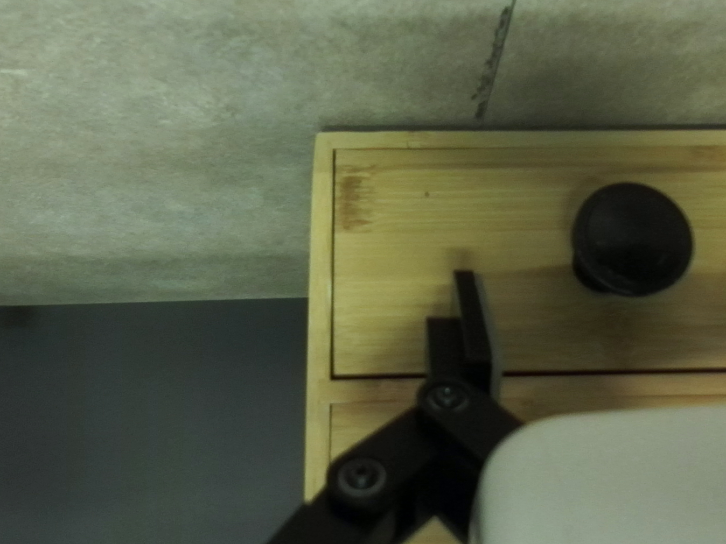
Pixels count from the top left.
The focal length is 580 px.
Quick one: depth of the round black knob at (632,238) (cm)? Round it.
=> 15 centimeters.
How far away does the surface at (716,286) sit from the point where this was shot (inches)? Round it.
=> 6 inches.
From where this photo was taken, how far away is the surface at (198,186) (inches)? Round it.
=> 9 inches.
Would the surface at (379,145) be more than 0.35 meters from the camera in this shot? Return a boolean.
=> False
